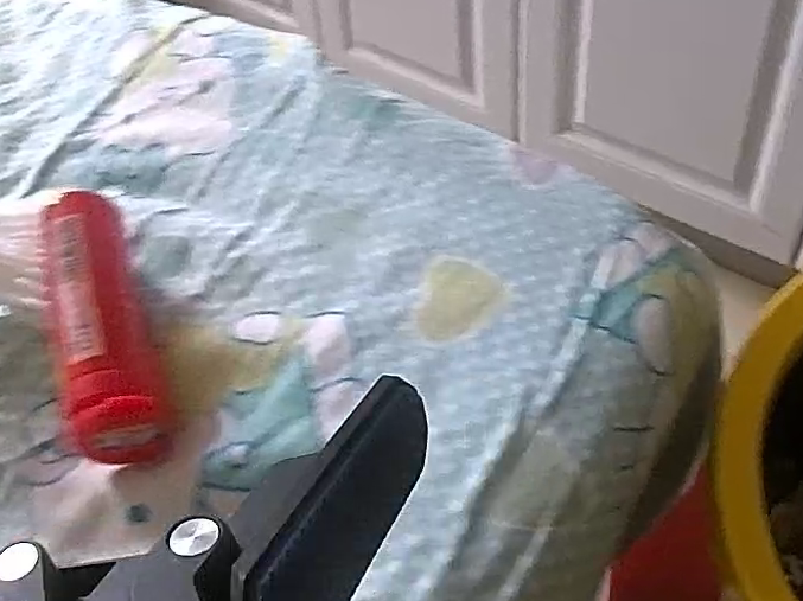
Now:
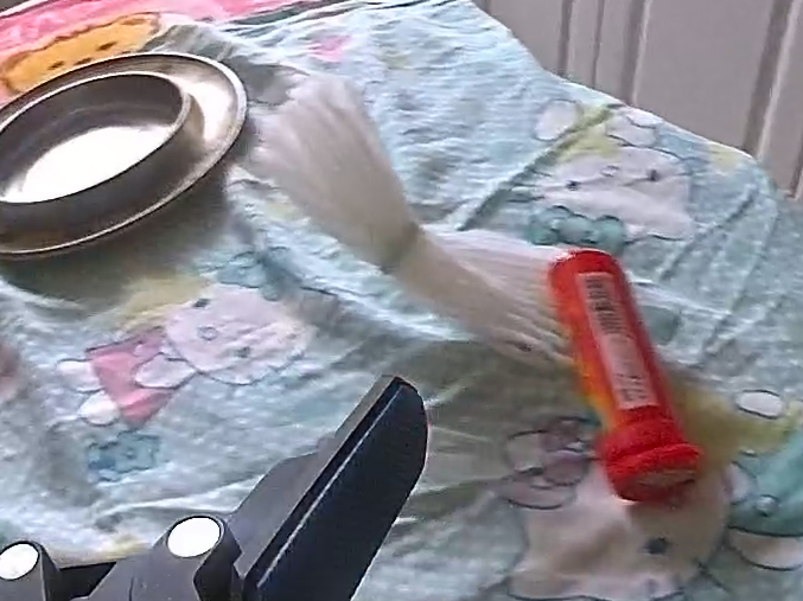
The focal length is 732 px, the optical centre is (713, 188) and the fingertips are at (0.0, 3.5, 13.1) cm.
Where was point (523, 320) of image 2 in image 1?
[29, 282]
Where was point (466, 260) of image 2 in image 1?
out of view
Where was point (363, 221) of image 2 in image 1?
out of view
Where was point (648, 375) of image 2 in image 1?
[101, 321]
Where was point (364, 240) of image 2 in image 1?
out of view
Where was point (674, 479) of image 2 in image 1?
[139, 436]
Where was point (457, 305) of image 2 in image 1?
out of view
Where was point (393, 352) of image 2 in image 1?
out of view
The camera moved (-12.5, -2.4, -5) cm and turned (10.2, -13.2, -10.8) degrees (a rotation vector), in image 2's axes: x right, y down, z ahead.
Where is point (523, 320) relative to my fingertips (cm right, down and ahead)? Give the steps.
Same point in image 1: (29, 282)
Lens distortion: too large to triangulate
Depth by eye: about 25.9 cm
Right of the camera: about -7.0 cm
Down from the camera: about 4.9 cm
Offset = (right, down, depth) - fingertips = (-7.0, 4.9, 25.9) - (0.0, 3.5, 13.1) = (-7.0, 1.4, 12.8) cm
Between the fingers? no
